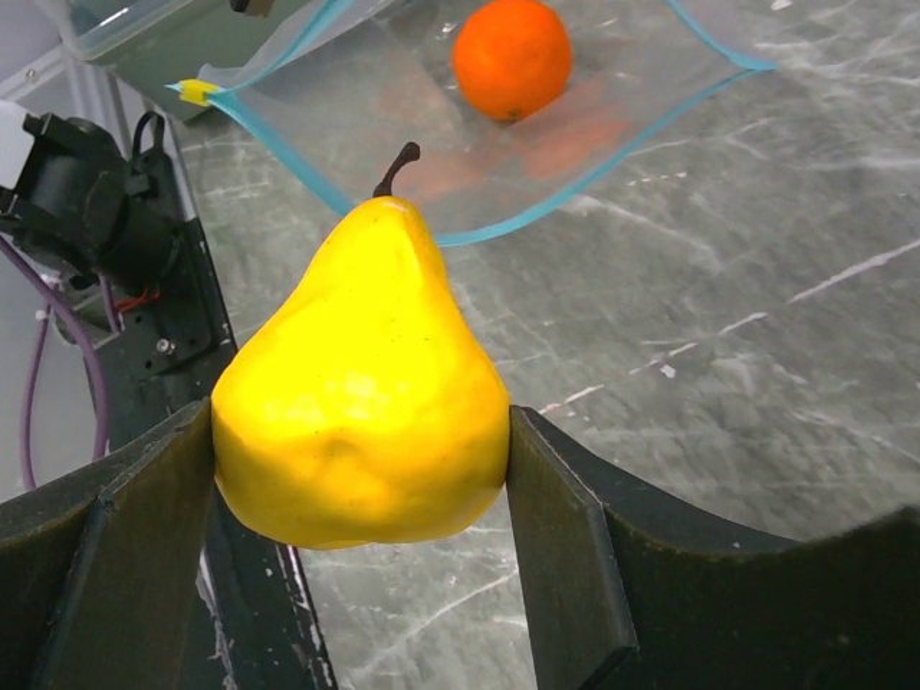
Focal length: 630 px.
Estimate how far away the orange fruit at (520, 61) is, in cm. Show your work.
Real size ≈ 7.5 cm
Edge pixels: (452, 61), (571, 61)
Size in pixels = 571 − 452 = 119 px
Depth = focal length × real size / size in pixels = 630 × 7.5 / 119 = 39.7 cm
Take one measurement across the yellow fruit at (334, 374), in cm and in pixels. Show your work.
Real size ≈ 6.1 cm
Edge pixels: (212, 420), (467, 326)
Size in pixels = √((467 − 212)² + (420 − 326)²) = 272 px
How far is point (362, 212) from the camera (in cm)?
16.2
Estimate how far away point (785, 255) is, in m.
0.36
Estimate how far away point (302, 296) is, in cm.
15.0
